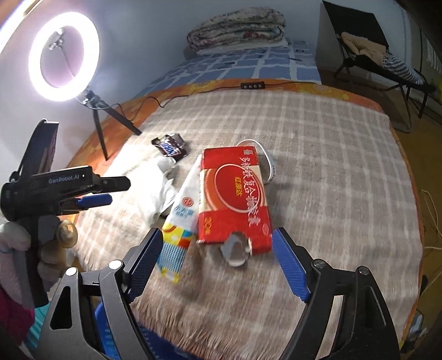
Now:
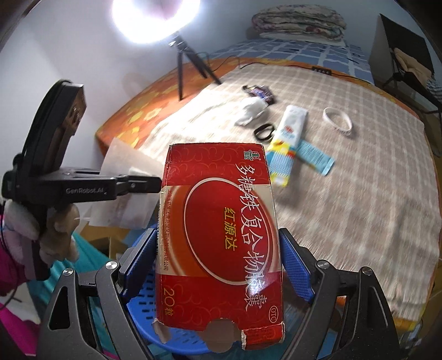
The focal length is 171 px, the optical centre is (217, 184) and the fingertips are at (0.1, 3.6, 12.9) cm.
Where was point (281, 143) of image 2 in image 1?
[173, 228]
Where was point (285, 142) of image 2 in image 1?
[178, 226]
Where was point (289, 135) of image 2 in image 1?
[187, 211]
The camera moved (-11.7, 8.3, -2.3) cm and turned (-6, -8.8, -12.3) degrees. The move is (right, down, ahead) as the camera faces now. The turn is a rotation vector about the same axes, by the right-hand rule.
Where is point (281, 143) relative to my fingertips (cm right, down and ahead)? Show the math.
In image 1: (173, 228)
Lens distortion: too large to triangulate
Depth by eye ≈ 22.2 cm
Right of the camera ≈ 9.0 cm
Down from the camera ≈ -5.7 cm
Offset = (right, down, depth) - fingertips = (9.0, -5.7, 22.2) - (0.1, 3.6, 12.9) = (8.9, -9.3, 9.3) cm
Would the fingertips close on that exact spot? no
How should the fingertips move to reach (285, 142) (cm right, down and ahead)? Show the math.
In image 1: (178, 226)
Lens distortion: too large to triangulate
Depth by eye ≈ 22.3 cm
Right of the camera ≈ 9.7 cm
Down from the camera ≈ -5.9 cm
Offset = (right, down, depth) - fingertips = (9.7, -5.9, 22.3) - (0.1, 3.6, 12.9) = (9.6, -9.5, 9.4) cm
Would the fingertips close on that exact spot? no
